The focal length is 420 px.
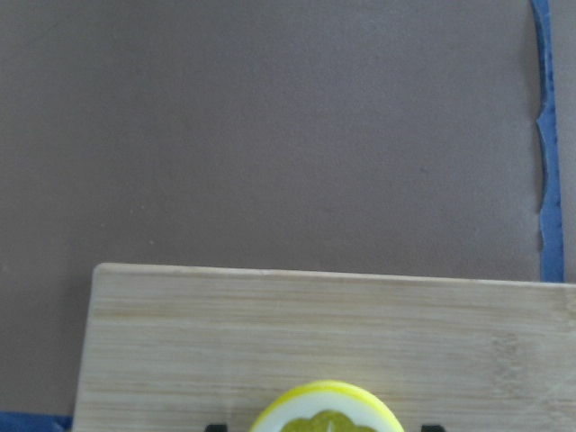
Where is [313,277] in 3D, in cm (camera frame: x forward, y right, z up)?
(15.6, 0.9, -2.4)

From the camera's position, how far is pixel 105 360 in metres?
0.149

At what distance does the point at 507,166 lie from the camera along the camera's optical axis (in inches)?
7.30

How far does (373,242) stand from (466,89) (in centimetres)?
8.5

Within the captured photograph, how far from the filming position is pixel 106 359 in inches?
5.85

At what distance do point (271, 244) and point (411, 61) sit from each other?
0.108 meters

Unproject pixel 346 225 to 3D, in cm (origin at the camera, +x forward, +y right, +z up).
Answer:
(17.9, 2.5, -0.5)

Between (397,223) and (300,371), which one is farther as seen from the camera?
(397,223)

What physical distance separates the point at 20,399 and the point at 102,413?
0.143 feet

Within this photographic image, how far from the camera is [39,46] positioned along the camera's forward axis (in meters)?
0.192

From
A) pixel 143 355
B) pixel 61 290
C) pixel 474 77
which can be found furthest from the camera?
pixel 474 77

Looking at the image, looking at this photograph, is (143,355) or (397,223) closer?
(143,355)

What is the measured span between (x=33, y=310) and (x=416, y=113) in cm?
18.4

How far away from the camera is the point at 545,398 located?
0.150 m

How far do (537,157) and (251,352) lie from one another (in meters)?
0.151

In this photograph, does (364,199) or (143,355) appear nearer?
(143,355)

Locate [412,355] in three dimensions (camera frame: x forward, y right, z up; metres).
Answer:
(0.151, 0.045, -0.051)

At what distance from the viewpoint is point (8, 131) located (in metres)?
0.184

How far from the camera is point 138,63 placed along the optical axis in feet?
0.629

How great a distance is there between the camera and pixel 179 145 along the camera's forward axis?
0.185 metres

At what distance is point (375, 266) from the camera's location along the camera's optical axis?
176mm

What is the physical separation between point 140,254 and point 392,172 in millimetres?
114

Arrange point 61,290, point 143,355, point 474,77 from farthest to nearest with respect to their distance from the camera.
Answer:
point 474,77, point 61,290, point 143,355
